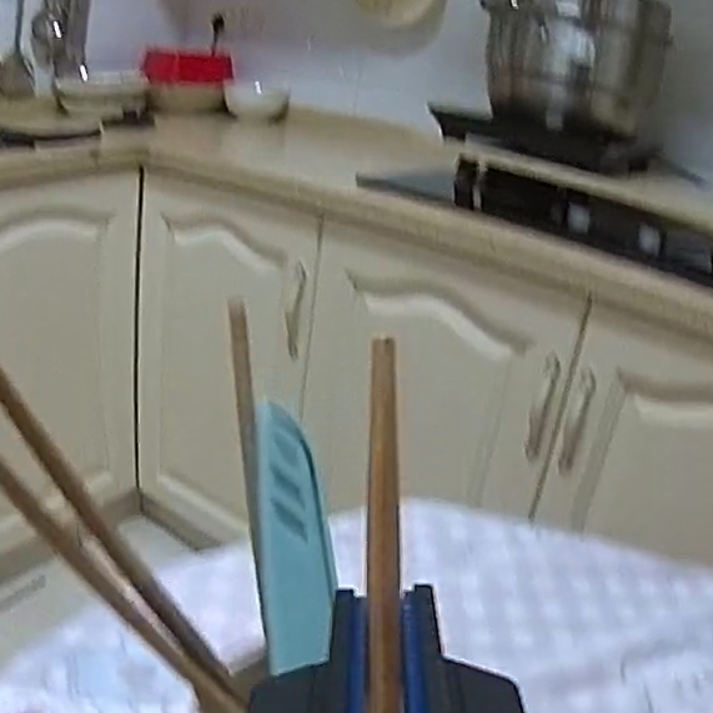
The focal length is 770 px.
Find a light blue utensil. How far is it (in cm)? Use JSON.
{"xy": [289, 506], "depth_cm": 24.4}
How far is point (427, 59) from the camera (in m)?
1.507
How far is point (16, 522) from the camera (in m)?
1.322
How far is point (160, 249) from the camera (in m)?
1.288
